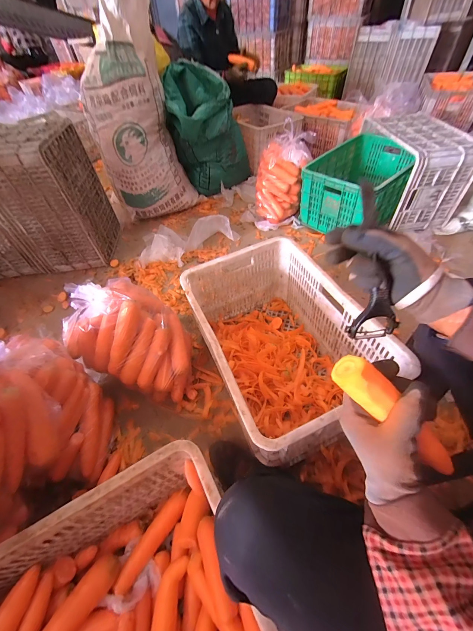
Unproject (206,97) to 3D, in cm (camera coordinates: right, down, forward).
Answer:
(-15.3, -111.5, 133.9)

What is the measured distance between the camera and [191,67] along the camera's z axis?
4.229 feet

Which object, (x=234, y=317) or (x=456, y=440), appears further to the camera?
(x=234, y=317)

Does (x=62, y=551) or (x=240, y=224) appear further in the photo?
(x=240, y=224)

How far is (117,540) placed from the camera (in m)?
0.547

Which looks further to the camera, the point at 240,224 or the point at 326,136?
the point at 326,136

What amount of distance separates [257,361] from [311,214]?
81.4cm

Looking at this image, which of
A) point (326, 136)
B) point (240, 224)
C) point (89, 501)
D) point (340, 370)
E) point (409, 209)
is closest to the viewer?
point (340, 370)

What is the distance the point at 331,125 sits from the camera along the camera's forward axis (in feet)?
4.822

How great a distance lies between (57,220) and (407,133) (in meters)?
1.473

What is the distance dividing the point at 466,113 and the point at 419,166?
131.6 centimetres

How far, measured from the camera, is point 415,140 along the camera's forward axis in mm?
1059

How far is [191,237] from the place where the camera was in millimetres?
1192

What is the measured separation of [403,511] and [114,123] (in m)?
1.479

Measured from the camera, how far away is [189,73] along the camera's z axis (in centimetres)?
129.4

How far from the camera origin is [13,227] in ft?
3.331

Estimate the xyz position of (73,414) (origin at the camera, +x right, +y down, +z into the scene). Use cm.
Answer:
(-35.5, 21.5, 57.1)

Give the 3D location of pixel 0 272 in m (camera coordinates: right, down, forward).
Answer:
(-1.045, -0.189, 1.160)

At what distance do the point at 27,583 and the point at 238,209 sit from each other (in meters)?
1.468

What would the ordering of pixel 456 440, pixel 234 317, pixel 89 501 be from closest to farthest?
pixel 89 501, pixel 456 440, pixel 234 317

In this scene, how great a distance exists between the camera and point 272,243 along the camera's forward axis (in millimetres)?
793

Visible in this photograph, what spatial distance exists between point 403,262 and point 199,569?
614mm

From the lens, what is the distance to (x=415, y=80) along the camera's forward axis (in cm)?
198.9
